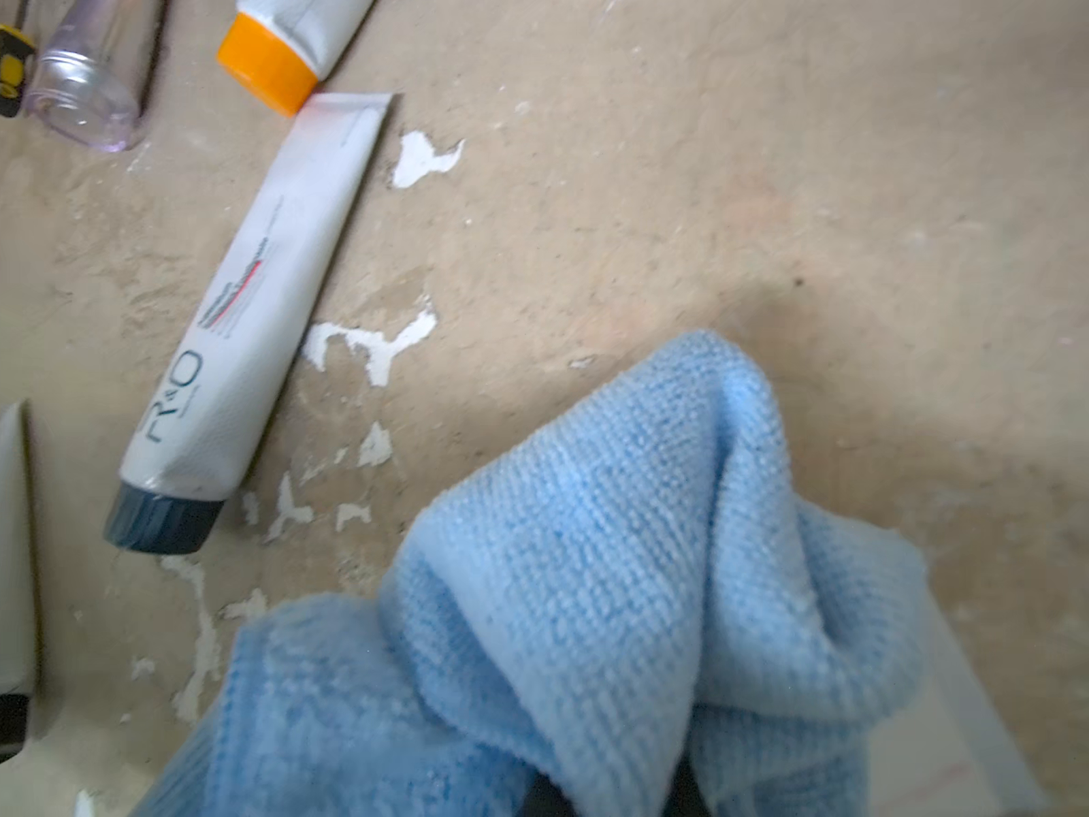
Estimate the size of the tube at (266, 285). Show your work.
True size ~ 16.9 cm
Opposite edges: (143, 551), (356, 94)
Size in the image = sqrt((356 - 143)**2 + (551 - 94)**2) = 504 px
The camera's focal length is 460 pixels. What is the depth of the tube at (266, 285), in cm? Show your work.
Depth = focal length * true size / size in the image = 460 * 16.9 / 504 = 15.4 cm
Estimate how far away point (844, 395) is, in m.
0.107
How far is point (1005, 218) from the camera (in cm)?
10.1
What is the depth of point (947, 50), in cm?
11.0
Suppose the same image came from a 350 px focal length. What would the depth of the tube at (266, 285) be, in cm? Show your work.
Depth = focal length * true size / size in the image = 350 * 16.9 / 504 = 11.7 cm
